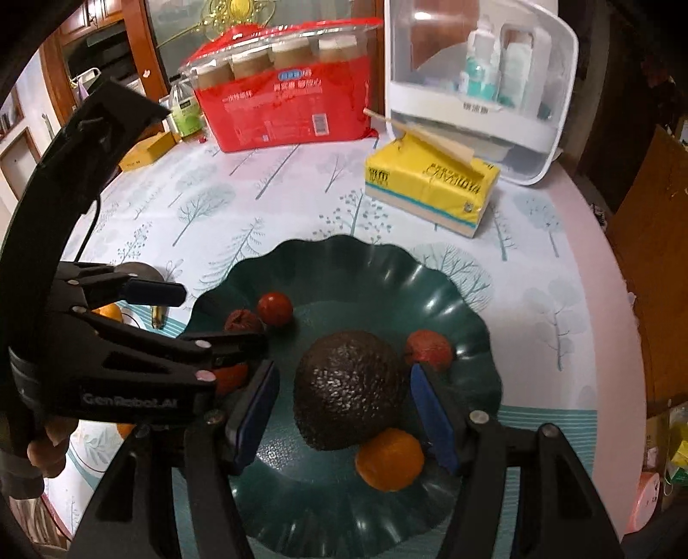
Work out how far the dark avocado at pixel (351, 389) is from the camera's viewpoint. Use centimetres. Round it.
The depth is 12 centimetres.
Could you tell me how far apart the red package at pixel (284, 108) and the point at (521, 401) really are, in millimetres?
My estimate is 463 millimetres.
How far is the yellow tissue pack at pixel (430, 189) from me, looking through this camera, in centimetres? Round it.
23 centimetres, roughly.
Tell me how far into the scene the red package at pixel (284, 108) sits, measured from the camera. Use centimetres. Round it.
It's about 32 centimetres away.
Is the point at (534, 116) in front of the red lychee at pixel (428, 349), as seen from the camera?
No.
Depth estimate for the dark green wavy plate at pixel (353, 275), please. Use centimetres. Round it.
Depth: 21 centimetres.
